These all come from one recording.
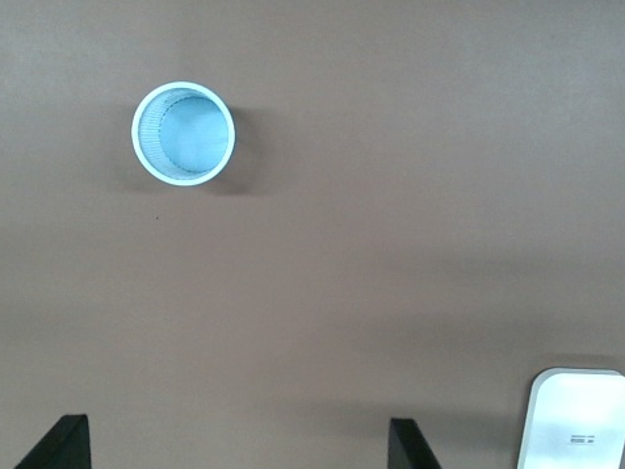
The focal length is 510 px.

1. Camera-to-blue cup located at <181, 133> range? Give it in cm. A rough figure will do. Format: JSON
{"answer_cm": 53}
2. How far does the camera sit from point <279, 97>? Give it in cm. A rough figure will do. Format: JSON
{"answer_cm": 54}
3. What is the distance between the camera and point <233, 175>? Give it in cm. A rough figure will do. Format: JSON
{"answer_cm": 55}
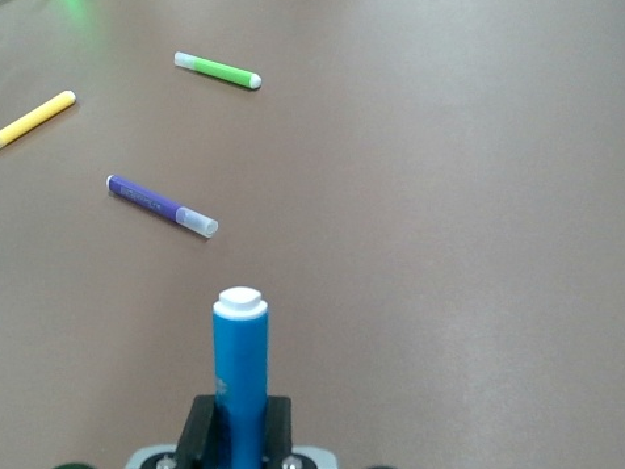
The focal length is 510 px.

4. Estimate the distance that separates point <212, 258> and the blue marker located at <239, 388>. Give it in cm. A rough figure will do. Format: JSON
{"answer_cm": 26}
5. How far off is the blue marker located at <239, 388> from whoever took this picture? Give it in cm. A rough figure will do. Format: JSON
{"answer_cm": 14}
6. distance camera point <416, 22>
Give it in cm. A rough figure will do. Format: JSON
{"answer_cm": 58}
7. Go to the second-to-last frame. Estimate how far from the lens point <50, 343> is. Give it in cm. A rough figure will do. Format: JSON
{"answer_cm": 57}
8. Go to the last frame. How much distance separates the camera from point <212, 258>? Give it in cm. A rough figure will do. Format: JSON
{"answer_cm": 40}
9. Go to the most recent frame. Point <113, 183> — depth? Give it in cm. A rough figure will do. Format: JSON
{"answer_cm": 46}
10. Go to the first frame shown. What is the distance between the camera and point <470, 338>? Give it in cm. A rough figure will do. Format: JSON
{"answer_cm": 61}
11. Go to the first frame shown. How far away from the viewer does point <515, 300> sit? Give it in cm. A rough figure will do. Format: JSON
{"answer_cm": 60}
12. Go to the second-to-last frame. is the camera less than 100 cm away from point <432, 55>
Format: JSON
{"answer": true}
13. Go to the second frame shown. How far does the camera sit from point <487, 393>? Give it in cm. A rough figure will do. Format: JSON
{"answer_cm": 30}
